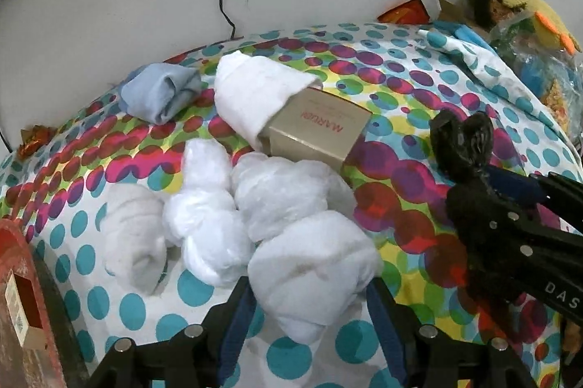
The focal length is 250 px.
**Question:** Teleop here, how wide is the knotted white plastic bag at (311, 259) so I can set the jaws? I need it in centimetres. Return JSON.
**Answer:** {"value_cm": 5.5}

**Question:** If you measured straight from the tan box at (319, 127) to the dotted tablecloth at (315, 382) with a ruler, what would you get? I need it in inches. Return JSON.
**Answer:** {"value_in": 5.4}

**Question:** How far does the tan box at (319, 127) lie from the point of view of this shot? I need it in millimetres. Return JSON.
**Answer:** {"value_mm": 127}

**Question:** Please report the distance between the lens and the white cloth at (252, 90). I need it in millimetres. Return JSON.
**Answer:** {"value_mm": 142}

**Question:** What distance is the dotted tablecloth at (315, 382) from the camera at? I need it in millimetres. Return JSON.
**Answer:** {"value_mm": 115}

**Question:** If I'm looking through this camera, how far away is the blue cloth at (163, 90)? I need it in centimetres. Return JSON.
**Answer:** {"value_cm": 15.0}

